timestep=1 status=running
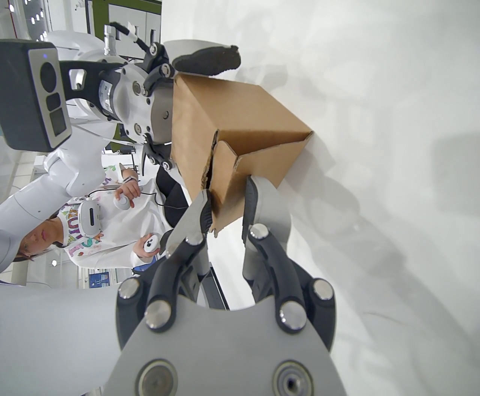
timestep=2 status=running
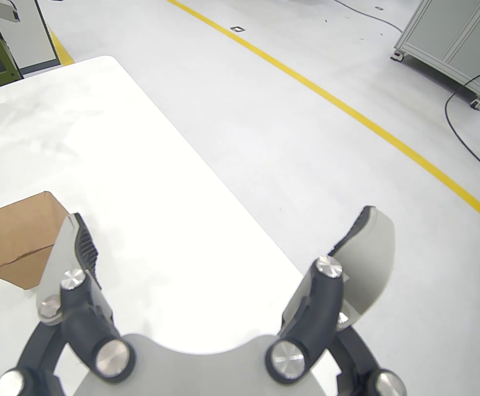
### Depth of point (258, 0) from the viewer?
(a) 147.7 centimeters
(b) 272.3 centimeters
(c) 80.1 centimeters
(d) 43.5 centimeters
b

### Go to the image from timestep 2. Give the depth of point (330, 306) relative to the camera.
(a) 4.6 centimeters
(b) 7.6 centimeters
b

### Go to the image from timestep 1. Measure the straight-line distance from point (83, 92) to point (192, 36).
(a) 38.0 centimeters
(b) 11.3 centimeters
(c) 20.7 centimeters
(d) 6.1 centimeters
c

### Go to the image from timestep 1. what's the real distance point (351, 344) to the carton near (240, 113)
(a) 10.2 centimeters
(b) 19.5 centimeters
b

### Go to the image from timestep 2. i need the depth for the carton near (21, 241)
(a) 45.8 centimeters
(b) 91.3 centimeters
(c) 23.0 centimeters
c

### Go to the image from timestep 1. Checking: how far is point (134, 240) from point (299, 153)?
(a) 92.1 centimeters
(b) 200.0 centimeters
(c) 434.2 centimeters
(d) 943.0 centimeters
a

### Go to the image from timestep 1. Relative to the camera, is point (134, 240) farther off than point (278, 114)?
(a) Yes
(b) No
a

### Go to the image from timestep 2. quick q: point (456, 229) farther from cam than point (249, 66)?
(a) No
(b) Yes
a

